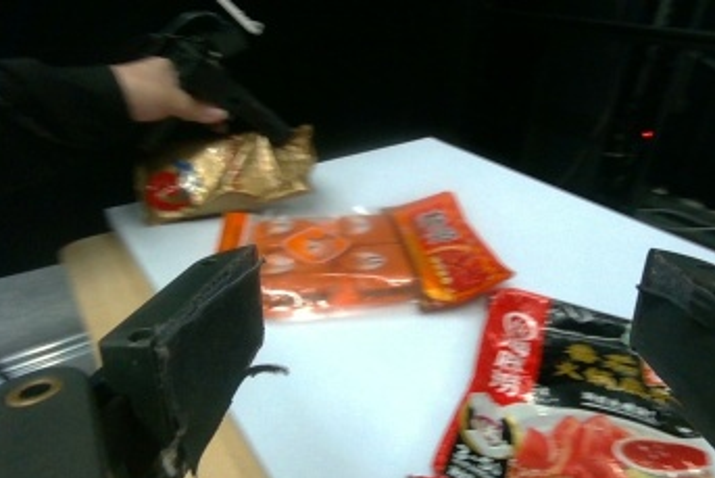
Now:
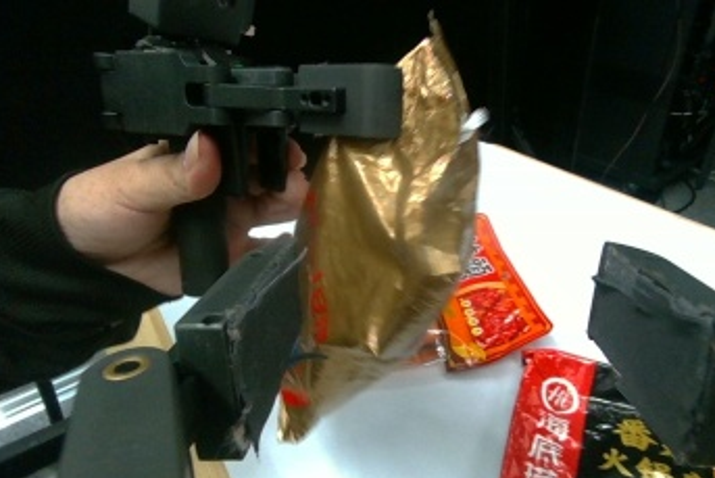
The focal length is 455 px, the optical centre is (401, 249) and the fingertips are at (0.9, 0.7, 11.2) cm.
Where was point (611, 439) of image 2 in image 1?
[563, 356]
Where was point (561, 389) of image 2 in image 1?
[521, 320]
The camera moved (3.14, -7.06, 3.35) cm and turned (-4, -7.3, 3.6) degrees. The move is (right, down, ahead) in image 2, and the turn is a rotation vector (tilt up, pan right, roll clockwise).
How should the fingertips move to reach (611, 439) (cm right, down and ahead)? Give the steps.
In image 1: (563, 356)
Lens distortion: small
Corrected for the turn = (563, 356) rotated by (4, 7.3, -3.6) degrees = (635, 315)
Disparity in y = 315 − 439 = -124 px
Pixels from centre = 315 − 249 = 66 px
Depth = (focal length × move down − pixels from centre × move ahead) / disparity = (455 × (-7.06) − 66 × 3.35) / (-124) = (-3212.3 − 221.1) / (-124) = -3433.4 / (-124) = 27.7 cm
Right of the camera ≈ 12.9 cm
Down from the camera ≈ 11.7 cm
Offset = (right, down, depth) − fingertips = (12.9, 11.7, 27.7) − (0.9, 0.7, 11.2) = (12.0, 11.0, 16.5) cm
Between the fingers? no
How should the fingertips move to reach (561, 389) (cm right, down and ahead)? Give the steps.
In image 1: (521, 320)
Lens distortion: small
Corrected for the turn = (521, 320) rotated by (4, 7.3, -3.6) degrees = (588, 280)
Disparity in y = 280 − 389 = -109 px
Pixels from centre = 280 − 249 = 31 px
Depth = (focal length × move down − pixels from centre × move ahead) / disparity = (455 × (-7.06) − 31 × 3.35) / (-109) = (-3212.3 − 103.85) / (-109) = -3316.15 / (-109) = 30.4 cm
Right of the camera = (x − centre x) × depth / focal length = (561 − 401) × 30.4 / 455 = 10.7 cm
Down from the camera = (y − centre y) × depth / focal length = (389 − 249) × 30.4 / 455 = 9.4 cm
Offset = (right, down, depth) − fingertips = (10.7, 9.4, 30.4) − (0.9, 0.7, 11.2) = (9.8, 8.7, 19.2) cm
Between the fingers? no
